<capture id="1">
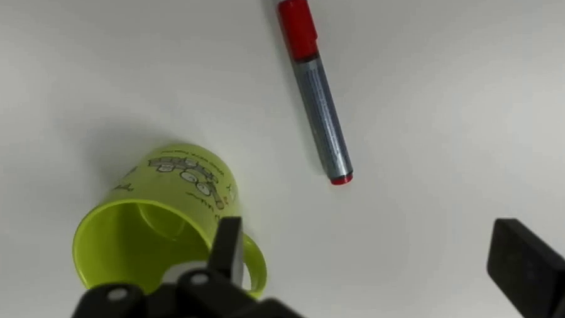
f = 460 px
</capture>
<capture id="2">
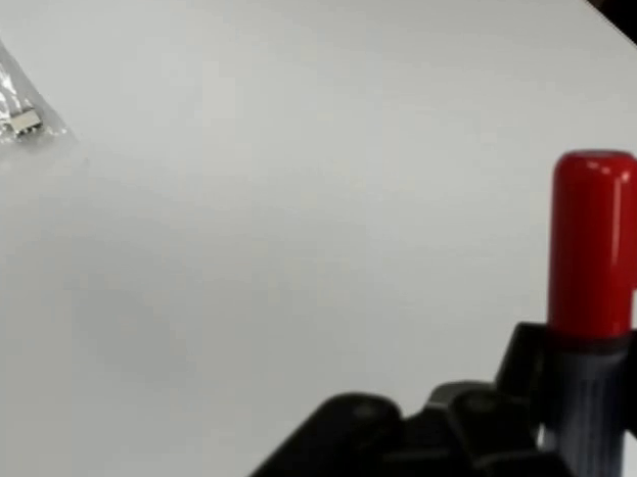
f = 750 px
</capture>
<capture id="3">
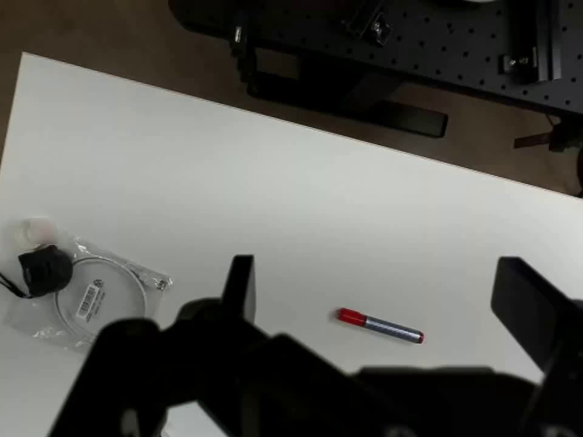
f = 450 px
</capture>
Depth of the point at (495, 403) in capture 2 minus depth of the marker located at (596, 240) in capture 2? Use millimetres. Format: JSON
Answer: {"answer_mm": -23}
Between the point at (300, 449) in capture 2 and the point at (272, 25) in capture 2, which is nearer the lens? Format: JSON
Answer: {"answer": "point at (300, 449) in capture 2"}
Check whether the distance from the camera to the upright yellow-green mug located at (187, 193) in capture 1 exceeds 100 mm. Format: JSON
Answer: {"answer": true}
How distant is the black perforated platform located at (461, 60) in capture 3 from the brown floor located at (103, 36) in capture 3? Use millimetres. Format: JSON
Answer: {"answer_mm": 1208}
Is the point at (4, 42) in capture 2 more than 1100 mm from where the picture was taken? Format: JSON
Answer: {"answer": false}
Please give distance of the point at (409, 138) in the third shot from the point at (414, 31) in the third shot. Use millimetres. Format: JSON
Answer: {"answer_mm": 862}
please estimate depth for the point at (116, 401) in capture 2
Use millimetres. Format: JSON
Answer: {"answer_mm": 374}
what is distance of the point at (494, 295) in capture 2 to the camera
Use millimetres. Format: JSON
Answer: {"answer_mm": 377}
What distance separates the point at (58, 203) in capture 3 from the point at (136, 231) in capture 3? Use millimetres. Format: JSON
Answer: {"answer_mm": 113}
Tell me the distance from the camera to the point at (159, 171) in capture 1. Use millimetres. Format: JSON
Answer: {"answer_mm": 286}
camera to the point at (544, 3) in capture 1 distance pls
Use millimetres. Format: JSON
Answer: {"answer_mm": 293}
